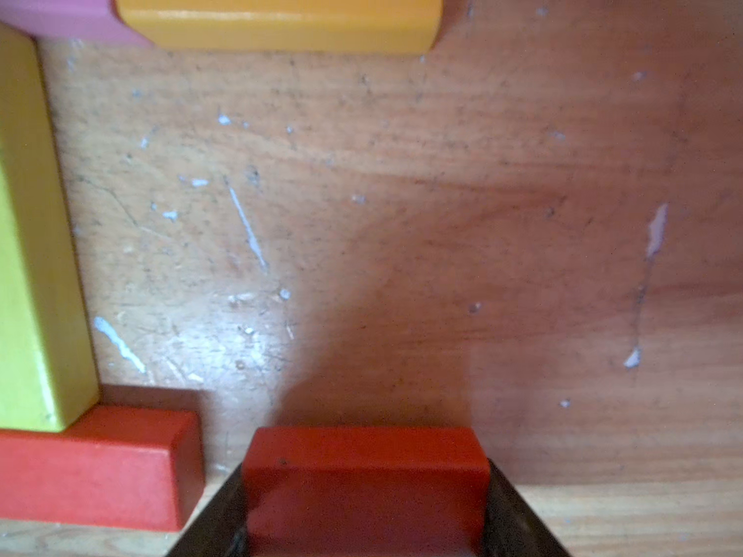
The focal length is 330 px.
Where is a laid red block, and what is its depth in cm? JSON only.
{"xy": [82, 466], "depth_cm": 9.2}
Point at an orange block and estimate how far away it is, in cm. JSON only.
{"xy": [282, 25], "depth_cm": 6.4}
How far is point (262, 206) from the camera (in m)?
0.088
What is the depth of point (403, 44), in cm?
7.1
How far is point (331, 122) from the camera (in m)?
0.083
